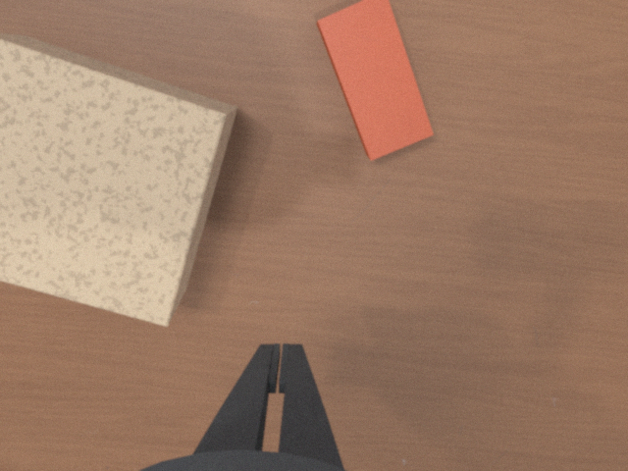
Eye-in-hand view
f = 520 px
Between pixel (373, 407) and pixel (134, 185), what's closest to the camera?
pixel (134, 185)

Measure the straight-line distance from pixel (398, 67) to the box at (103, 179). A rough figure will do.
5 inches

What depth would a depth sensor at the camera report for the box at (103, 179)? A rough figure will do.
8 inches

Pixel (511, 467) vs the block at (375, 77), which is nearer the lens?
the block at (375, 77)

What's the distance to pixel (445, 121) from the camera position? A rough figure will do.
9 inches

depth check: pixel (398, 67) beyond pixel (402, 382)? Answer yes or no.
no

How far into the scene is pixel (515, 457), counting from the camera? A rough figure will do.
12 inches

